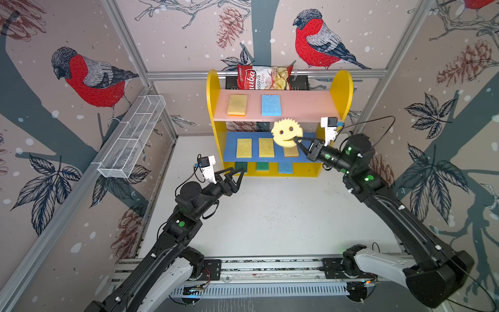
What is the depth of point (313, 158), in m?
0.580
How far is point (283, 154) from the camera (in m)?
0.933
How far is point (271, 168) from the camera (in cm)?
104.3
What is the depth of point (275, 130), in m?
0.652
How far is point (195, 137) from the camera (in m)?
1.229
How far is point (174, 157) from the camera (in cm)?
113.5
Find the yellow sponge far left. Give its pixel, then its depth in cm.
(266, 147), 95.8 cm
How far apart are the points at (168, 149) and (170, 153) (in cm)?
3.0
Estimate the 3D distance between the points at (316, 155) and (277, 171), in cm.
48.1
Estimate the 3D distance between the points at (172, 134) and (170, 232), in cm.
85.0
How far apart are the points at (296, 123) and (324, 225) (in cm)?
51.6
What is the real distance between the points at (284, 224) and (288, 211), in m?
0.065
